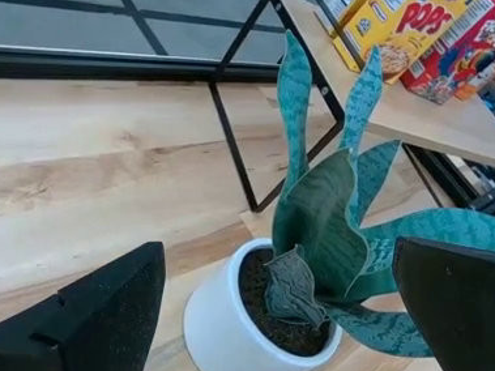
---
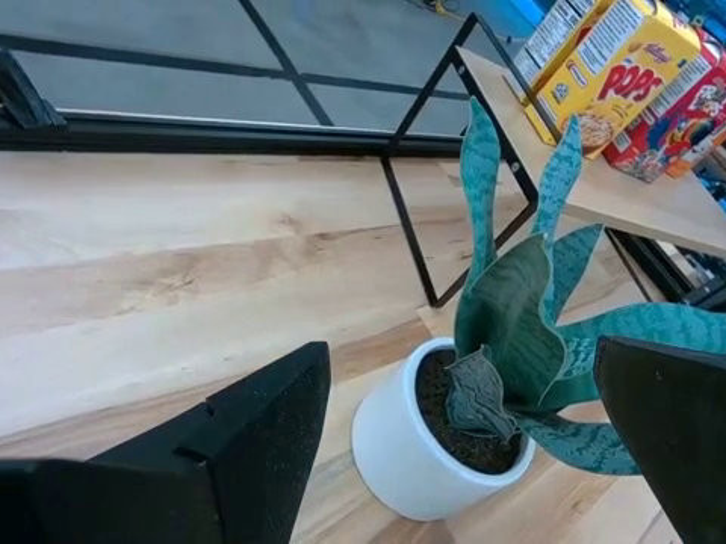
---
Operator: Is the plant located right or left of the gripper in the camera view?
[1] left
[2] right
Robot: 2
